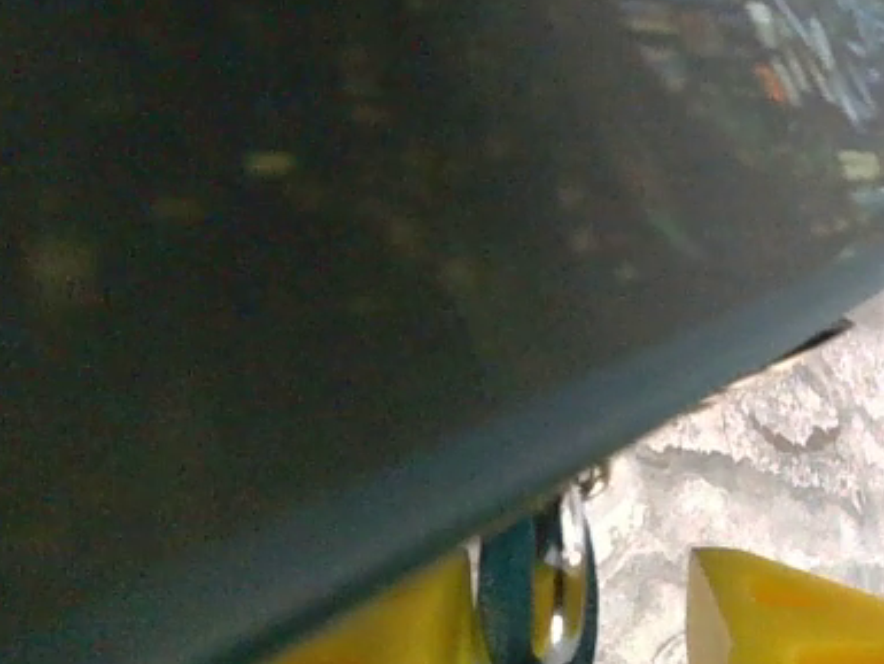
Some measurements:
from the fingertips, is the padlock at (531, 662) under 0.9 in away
Yep

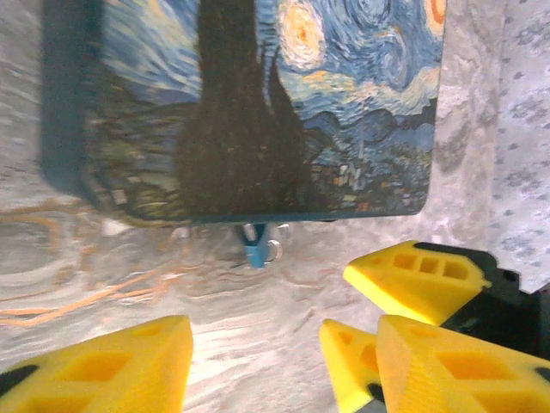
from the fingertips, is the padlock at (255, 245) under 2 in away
Nope

